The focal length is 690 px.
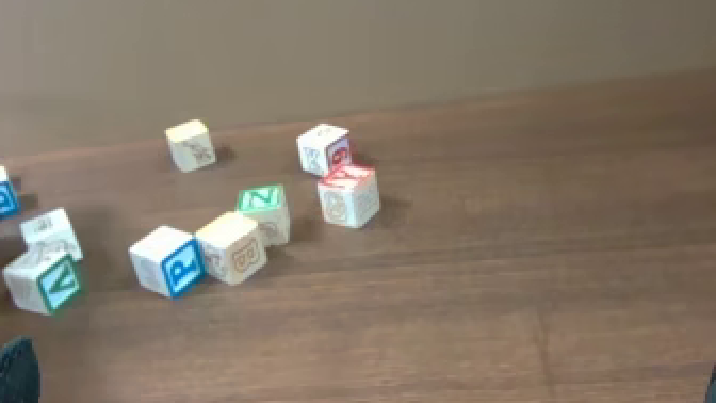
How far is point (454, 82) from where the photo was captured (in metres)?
0.622

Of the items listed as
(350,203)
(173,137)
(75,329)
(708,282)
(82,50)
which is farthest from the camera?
(82,50)

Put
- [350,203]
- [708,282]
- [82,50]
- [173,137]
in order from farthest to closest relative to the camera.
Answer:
[82,50], [173,137], [350,203], [708,282]

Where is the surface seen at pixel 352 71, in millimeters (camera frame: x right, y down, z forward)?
(-5, -119, 621)

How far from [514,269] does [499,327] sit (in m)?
0.049

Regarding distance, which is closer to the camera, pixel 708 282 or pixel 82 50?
pixel 708 282

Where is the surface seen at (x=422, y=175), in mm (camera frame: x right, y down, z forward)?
(49, -20, 517)

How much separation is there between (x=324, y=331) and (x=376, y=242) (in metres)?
0.086

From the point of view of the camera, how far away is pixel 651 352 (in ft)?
1.113

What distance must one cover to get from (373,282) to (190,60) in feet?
1.024

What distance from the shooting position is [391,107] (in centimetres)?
63.6

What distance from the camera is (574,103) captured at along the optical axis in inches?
23.08

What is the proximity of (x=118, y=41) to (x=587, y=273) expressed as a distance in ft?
1.468

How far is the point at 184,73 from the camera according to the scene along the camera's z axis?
2.059 ft

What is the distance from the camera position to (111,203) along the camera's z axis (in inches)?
21.88

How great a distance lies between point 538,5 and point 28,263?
439mm

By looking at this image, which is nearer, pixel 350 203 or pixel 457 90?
pixel 350 203

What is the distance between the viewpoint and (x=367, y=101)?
0.636m

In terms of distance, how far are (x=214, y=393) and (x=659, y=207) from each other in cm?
29.0

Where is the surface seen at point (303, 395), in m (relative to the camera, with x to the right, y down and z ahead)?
(-0.027, 0.094, 0.352)

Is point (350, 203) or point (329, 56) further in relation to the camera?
point (329, 56)

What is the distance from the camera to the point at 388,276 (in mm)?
423

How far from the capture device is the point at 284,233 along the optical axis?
18.35 inches
